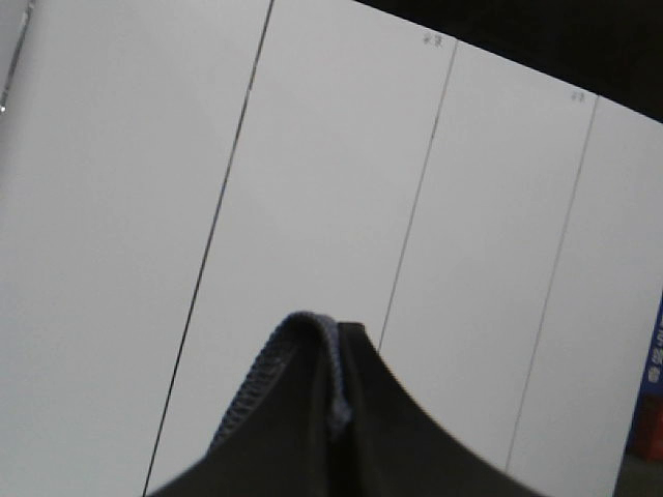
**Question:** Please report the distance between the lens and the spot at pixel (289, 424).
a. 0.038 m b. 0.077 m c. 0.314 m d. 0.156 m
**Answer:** b

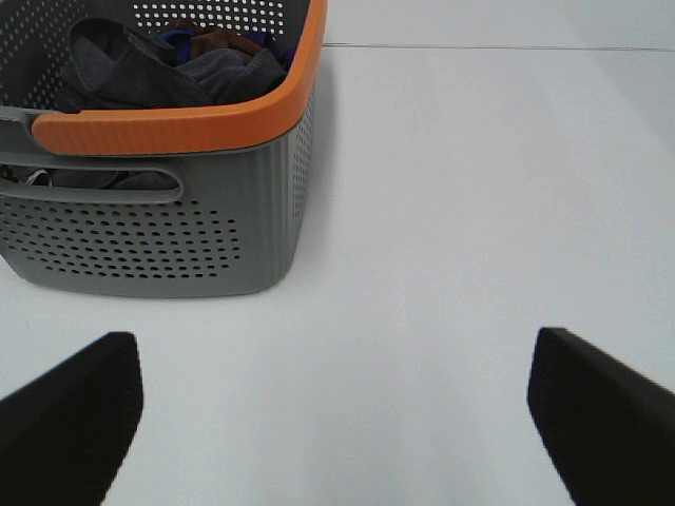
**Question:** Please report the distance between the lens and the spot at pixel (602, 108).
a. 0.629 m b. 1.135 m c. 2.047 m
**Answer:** a

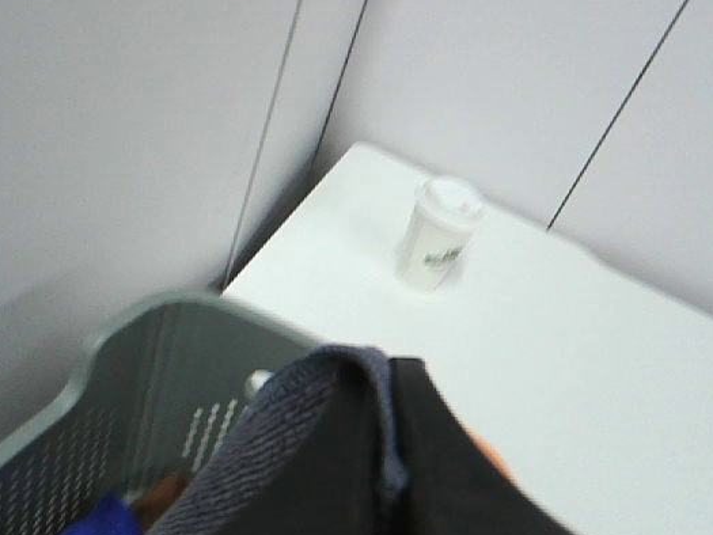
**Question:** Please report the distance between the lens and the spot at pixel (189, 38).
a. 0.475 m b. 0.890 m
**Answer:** a

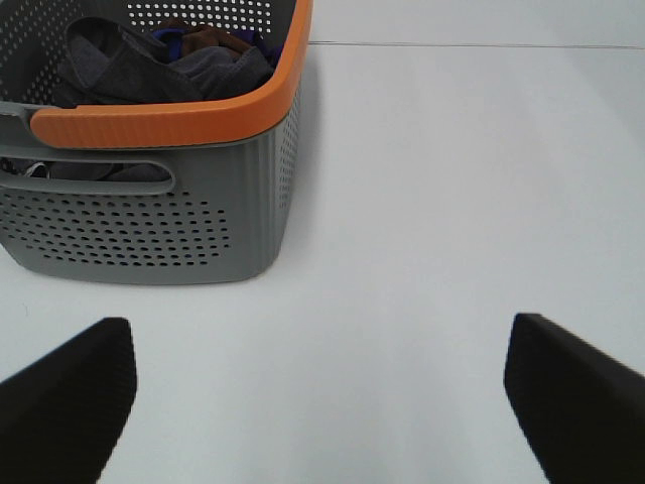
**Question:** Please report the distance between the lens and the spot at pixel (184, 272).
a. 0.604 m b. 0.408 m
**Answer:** b

